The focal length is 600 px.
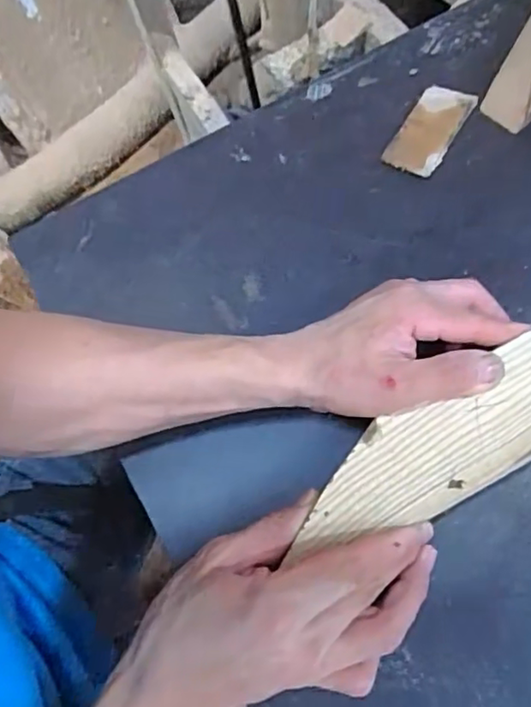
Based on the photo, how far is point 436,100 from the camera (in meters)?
0.463

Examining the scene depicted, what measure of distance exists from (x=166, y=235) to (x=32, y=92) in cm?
111.4

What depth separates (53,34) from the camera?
1.338m

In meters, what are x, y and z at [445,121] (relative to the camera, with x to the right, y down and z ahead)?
(0.143, -0.182, 0.450)

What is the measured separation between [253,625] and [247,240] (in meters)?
0.274

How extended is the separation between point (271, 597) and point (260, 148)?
0.346m

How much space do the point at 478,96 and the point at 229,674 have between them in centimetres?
43.7

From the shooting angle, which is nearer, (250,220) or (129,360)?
(129,360)

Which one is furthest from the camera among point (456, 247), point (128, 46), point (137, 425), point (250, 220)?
point (128, 46)

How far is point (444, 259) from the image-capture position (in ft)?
1.332

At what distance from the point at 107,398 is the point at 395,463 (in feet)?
0.521

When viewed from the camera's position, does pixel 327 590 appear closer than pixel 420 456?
Yes

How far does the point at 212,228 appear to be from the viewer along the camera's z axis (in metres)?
0.465

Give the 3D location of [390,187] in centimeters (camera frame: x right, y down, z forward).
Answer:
(9.7, -12.6, 44.4)

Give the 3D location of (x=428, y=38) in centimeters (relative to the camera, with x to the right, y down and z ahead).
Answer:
(14.6, -27.8, 50.8)

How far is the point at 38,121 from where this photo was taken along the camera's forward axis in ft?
4.660

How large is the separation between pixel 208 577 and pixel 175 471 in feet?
0.337

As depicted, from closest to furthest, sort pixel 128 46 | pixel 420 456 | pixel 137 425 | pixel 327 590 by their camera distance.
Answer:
pixel 327 590 < pixel 420 456 < pixel 137 425 < pixel 128 46

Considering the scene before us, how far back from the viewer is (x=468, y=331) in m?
0.328

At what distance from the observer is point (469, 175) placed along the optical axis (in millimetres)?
440

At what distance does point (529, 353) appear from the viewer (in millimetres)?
327

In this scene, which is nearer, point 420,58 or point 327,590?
point 327,590

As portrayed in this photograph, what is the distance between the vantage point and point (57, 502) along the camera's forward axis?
1.615ft
